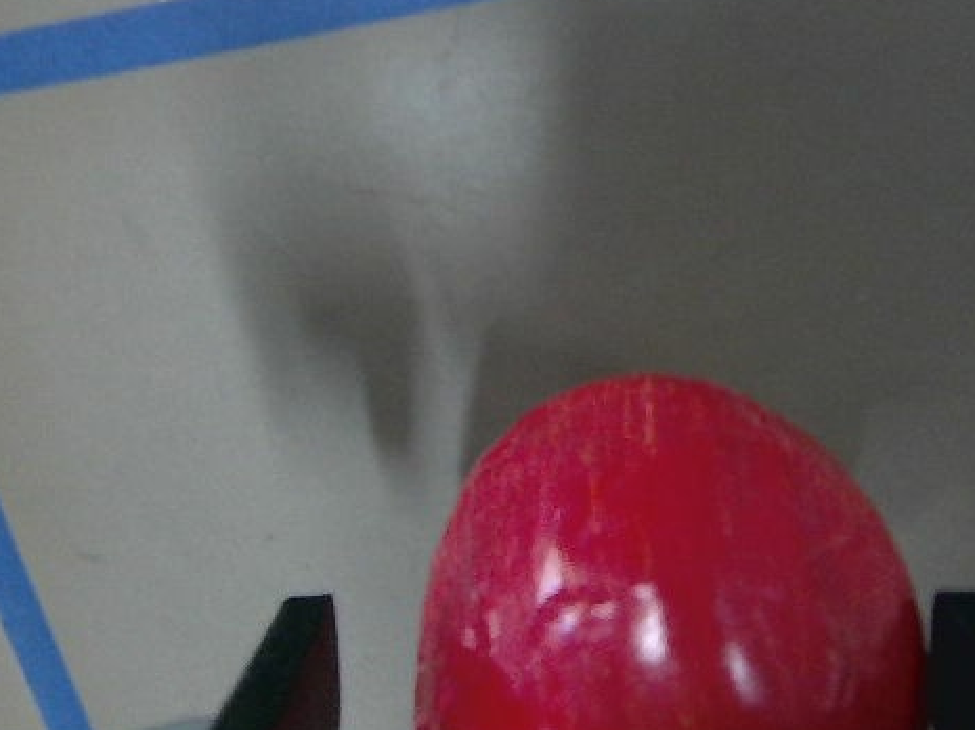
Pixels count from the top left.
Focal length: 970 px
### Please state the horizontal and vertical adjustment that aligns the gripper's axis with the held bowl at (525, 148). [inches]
No held bowl visible

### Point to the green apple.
Not in this picture

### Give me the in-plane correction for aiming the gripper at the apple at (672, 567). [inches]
right 0.1 and up 0.8

